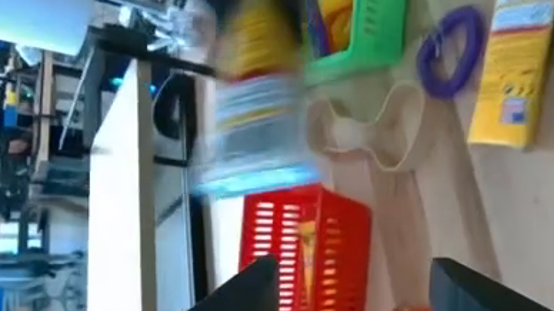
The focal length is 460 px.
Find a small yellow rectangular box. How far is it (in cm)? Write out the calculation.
Position in the image: (509, 106)
Endpoints: (488, 47), (548, 59)
Size in the image = √((548 − 488)² + (59 − 47)²) = 61 px
Physical size ≈ 3.4 cm
Distance from the camera = focal length × physical size ÷ size in the image = 460 × 3.4 ÷ 61 = 25.6 cm
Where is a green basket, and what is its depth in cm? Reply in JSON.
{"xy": [374, 49], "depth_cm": 31.3}
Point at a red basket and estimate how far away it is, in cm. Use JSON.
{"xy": [321, 304], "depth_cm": 31.6}
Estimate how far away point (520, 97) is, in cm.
23.9
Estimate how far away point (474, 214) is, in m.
0.274
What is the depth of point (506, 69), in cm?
24.7
